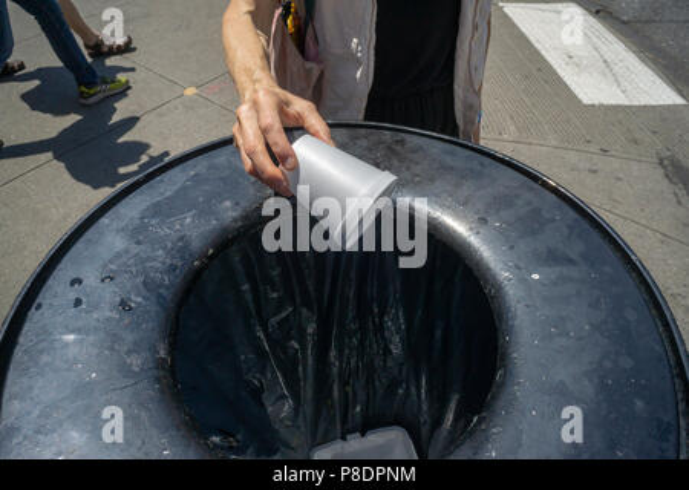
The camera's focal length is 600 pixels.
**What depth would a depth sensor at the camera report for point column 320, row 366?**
1.26 metres

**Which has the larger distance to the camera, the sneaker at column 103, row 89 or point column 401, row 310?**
the sneaker at column 103, row 89

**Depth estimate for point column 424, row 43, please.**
1.38 metres

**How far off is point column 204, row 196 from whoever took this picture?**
1.09 metres

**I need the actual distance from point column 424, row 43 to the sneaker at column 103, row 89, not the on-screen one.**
2.22 metres

